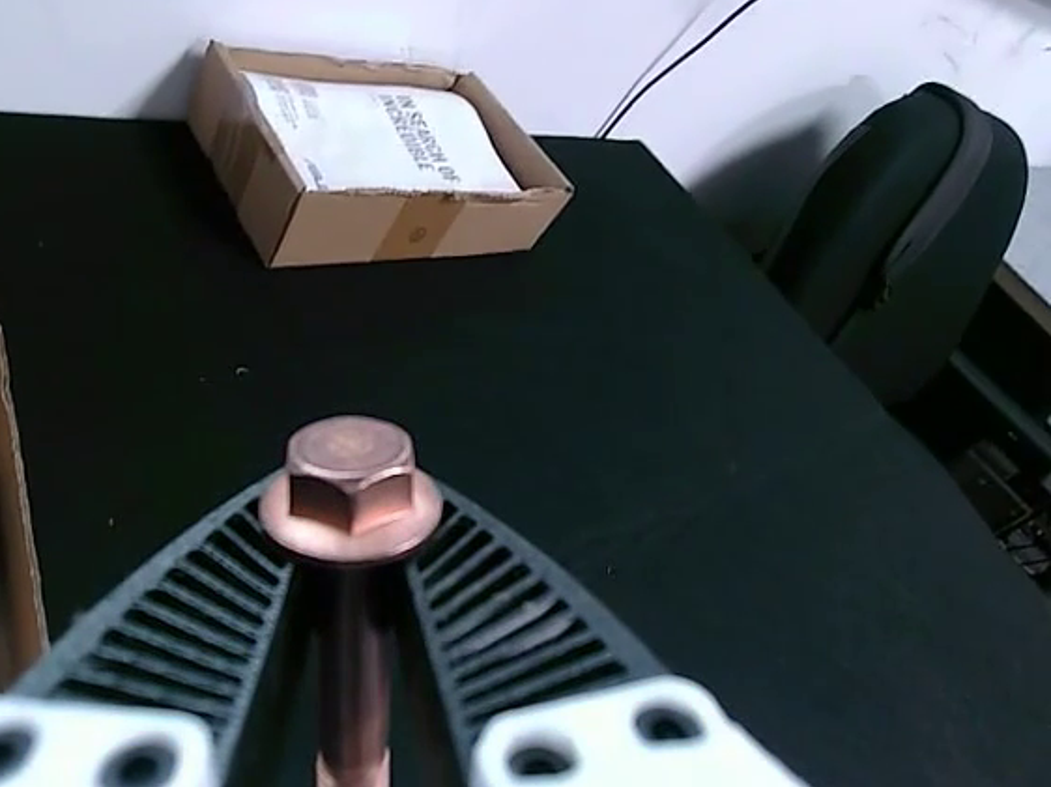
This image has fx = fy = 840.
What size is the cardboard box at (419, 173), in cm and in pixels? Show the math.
Physical size ≈ 21.0 cm
Opposite edges: (205, 149), (571, 191)
Size in the image = √((571 − 205)² + (191 − 149)²) = 368 px
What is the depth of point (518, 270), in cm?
51.4
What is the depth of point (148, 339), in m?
0.358
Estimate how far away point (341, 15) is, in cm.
46.8
